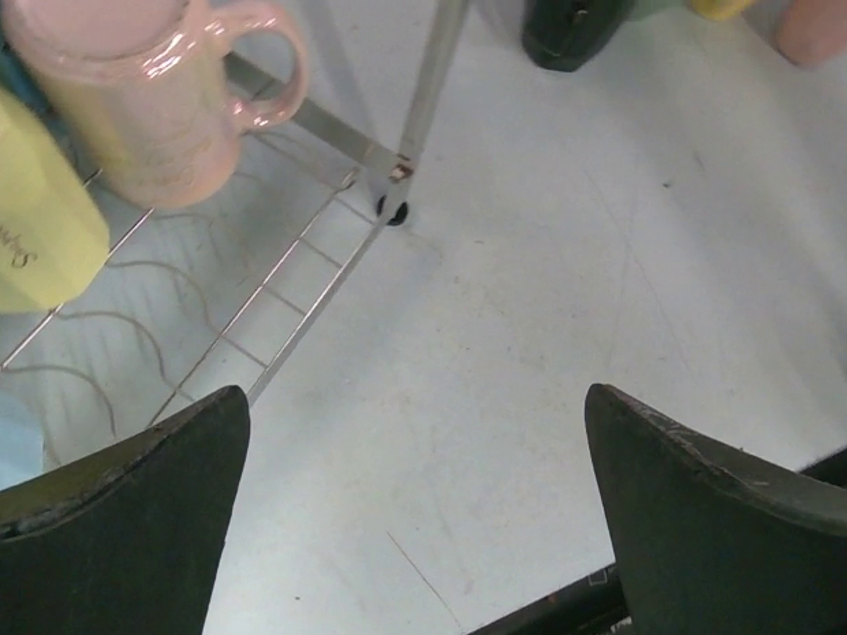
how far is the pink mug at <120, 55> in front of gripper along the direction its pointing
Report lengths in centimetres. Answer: 16.4
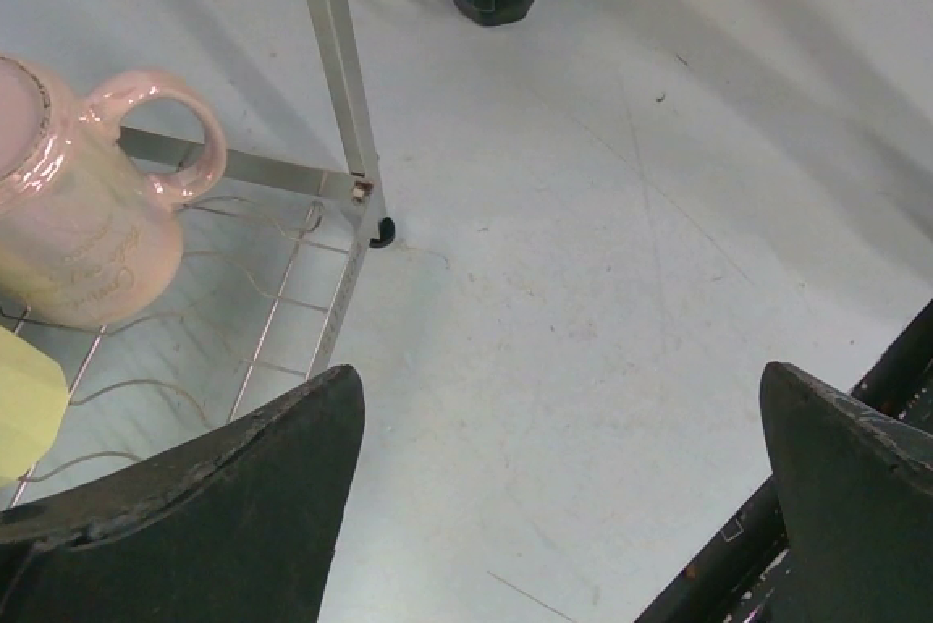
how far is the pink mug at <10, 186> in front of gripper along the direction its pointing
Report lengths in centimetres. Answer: 12.2
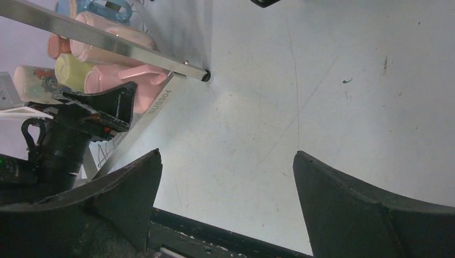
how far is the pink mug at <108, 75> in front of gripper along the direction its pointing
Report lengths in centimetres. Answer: 20.7
